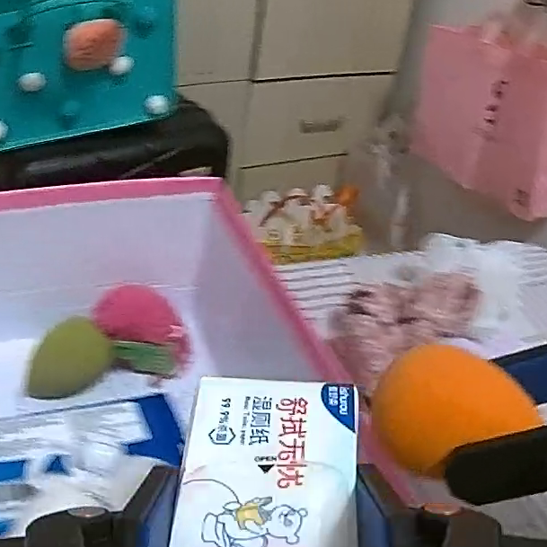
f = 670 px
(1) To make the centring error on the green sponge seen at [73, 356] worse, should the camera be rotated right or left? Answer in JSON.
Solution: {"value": "right"}
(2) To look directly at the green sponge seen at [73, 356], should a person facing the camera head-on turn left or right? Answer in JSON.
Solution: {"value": "right"}
